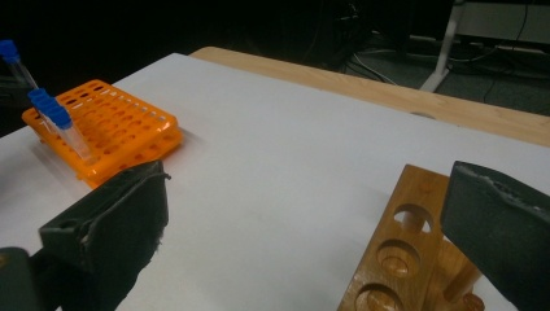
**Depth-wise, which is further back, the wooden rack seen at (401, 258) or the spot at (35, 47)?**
the spot at (35, 47)

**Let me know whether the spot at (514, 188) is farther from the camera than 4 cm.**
yes

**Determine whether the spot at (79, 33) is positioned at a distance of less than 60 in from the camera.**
yes

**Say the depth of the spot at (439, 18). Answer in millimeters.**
about 1780 mm

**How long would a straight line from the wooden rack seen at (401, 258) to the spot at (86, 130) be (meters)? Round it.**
about 0.39 m

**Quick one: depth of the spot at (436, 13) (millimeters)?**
about 1770 mm

